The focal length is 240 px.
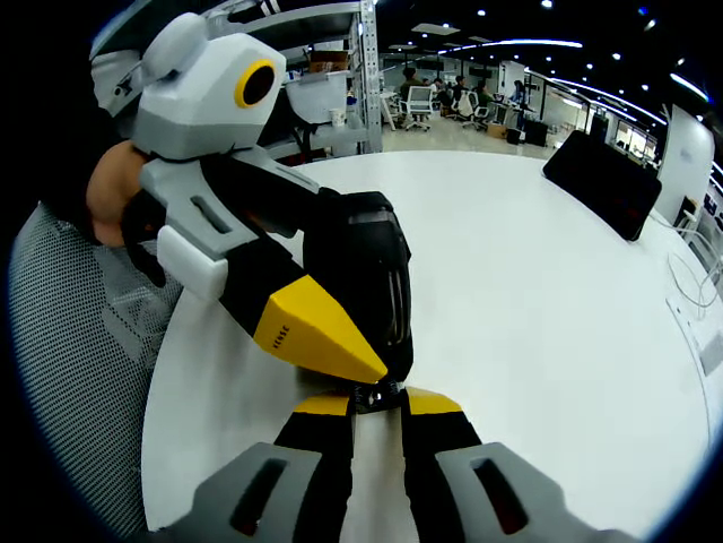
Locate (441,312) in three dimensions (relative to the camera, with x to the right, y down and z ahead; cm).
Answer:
(4.8, 2.3, 15.7)

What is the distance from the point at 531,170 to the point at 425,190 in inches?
10.93

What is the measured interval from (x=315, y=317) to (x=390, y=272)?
0.102 ft

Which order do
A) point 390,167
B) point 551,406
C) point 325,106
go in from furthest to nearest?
point 325,106 > point 390,167 > point 551,406

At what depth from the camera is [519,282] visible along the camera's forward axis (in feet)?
0.555

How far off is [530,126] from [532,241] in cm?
490.3

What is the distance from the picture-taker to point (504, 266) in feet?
0.601

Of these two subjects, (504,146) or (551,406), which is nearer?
(551,406)

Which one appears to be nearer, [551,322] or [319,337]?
[319,337]

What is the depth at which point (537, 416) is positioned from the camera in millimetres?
97

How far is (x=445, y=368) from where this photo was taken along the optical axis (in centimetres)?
12.9

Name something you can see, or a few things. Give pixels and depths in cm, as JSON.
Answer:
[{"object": "tape measure", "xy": [362, 273], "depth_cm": 8.8}, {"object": "small blade hook", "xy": [379, 391], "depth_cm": 11.4}]

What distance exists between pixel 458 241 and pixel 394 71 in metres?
5.559

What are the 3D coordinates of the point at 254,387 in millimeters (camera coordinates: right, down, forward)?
(-71, 67, 125)

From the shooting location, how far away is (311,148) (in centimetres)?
80.8

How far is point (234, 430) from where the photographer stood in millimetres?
104

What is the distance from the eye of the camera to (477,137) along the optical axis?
3321 mm

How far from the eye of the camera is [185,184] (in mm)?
77
